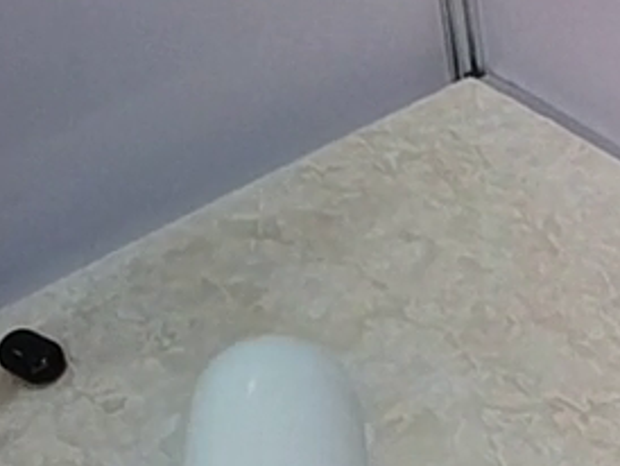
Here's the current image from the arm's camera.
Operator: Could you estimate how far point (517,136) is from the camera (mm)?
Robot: 699 mm, roughly.
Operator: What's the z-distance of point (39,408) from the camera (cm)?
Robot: Looks like 55.6 cm.
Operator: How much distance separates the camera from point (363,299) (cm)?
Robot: I'd estimate 57.8 cm.
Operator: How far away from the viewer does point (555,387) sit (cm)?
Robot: Around 47.6 cm.
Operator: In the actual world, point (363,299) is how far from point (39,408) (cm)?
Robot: 26.1 cm
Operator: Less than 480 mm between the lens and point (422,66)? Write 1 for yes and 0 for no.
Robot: 0
